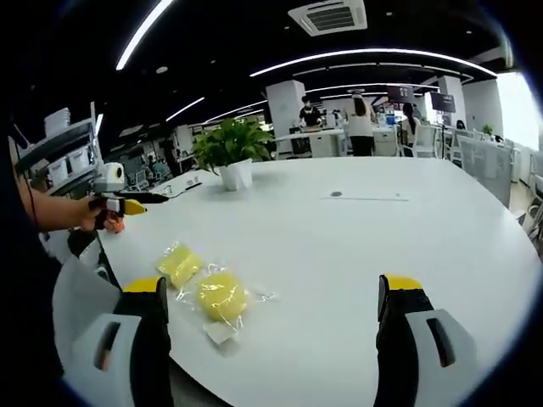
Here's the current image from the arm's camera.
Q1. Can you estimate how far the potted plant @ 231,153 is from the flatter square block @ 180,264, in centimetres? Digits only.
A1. 52.1

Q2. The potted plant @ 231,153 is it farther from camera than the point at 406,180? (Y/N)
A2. Y

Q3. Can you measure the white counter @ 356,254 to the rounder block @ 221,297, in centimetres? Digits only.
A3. 25.0

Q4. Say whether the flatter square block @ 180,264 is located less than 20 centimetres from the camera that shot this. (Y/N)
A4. N

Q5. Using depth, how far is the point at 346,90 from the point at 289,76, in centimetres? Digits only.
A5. 227.9

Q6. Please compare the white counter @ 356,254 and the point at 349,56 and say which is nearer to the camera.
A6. white counter @ 356,254

